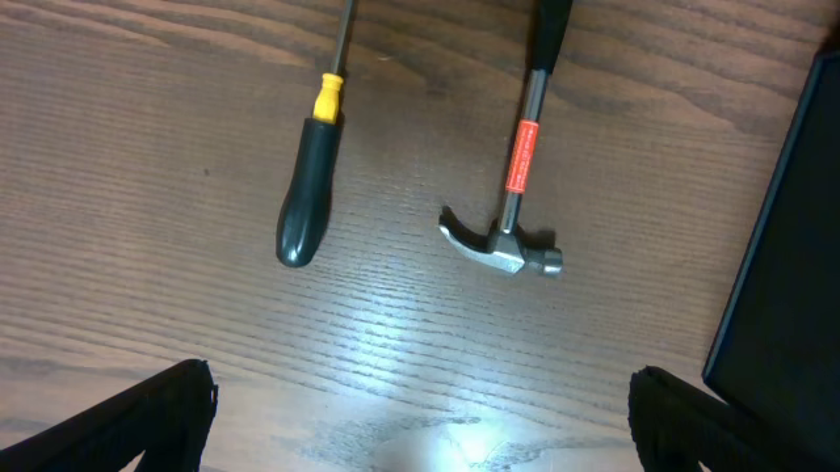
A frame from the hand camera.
[request] If the gripper closed right now aiming at the screwdriver at 305,211, on which side of the gripper, from the camera's view, would the screwdriver at 305,211 be left behind, left or right?
[reply] left
[request] Listing them right to left as the camera sees them, which should I name first, the screwdriver at 305,211 or the hammer at 503,253?
[reply] the hammer
